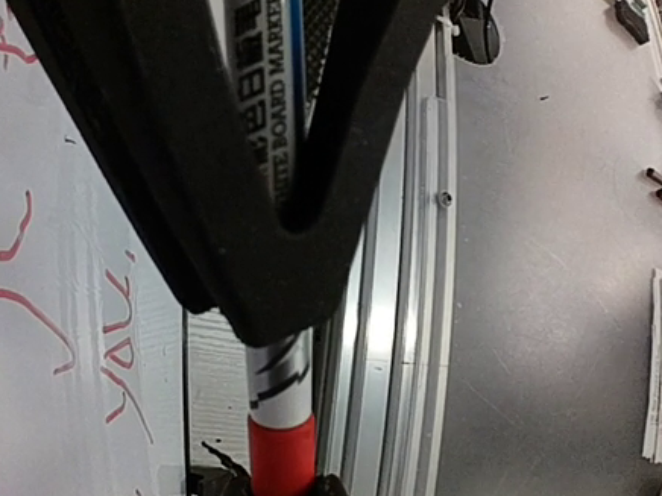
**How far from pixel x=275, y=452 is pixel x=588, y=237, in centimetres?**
Roughly 48.4 cm.

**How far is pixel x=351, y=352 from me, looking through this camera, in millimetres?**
Roughly 330 mm.

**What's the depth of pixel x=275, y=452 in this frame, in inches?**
Roughly 3.1 in.

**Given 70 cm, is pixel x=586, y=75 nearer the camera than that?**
Yes.

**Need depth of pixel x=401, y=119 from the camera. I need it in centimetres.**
Roughly 38.2 cm.

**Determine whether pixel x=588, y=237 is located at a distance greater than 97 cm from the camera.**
No.

